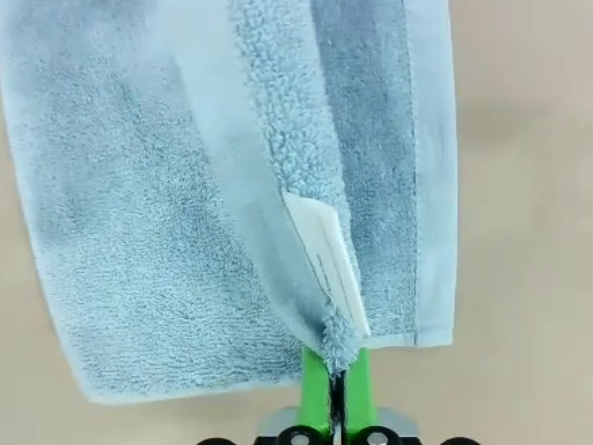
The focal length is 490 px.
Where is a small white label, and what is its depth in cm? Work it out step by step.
Pixel: (314, 219)
Edge pixels: (314, 269), (348, 254)
Span in pixels = sqrt((348 - 314)^2 + (269 - 254)^2) = 37 px
Real span ≈ 1.0 cm
Depth = focal length * real span / span in pixels = 490 * 1.0 / 37 = 13.2 cm
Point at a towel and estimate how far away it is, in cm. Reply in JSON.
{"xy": [176, 271], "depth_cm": 19.3}
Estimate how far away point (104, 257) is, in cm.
18.9
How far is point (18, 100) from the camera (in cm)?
16.4
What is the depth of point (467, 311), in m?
0.210
